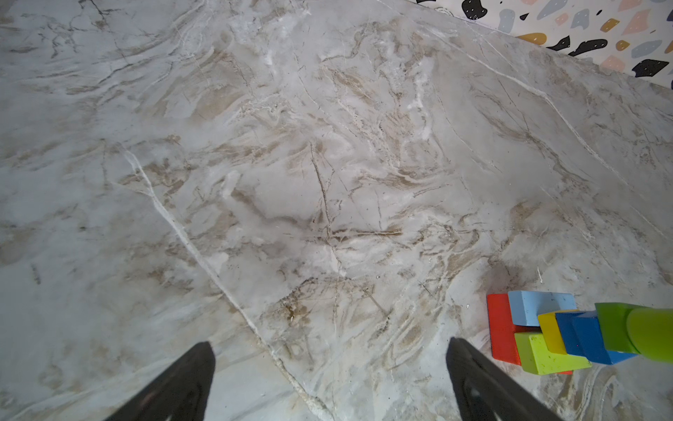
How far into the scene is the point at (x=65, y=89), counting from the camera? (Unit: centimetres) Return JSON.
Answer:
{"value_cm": 23.4}
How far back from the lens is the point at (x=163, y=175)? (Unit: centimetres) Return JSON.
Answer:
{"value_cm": 22.9}
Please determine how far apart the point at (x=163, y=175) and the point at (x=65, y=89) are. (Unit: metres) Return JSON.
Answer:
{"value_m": 0.128}
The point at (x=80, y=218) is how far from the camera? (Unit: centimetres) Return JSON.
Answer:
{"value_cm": 20.5}
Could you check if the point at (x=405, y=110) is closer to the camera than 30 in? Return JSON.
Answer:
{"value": true}
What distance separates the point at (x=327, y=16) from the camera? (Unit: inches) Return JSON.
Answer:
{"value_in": 13.3}
